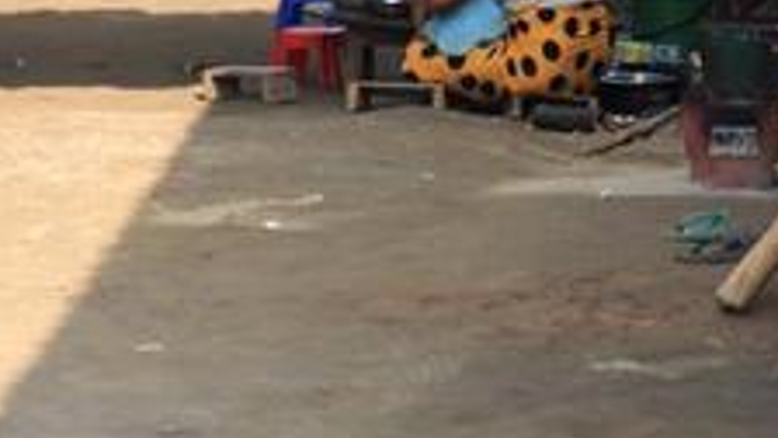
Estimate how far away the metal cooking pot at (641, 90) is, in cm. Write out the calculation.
Endpoints: (596, 88), (683, 92)
True size ≈ 30.5 cm
Size in the image = √((683 − 596)² + (92 − 88)²) = 87 px
Focal length ≈ 3320 px
Distance = focal length × true size ÷ size in the image = 3320 × 30.5 ÷ 87 = 1163.9 cm
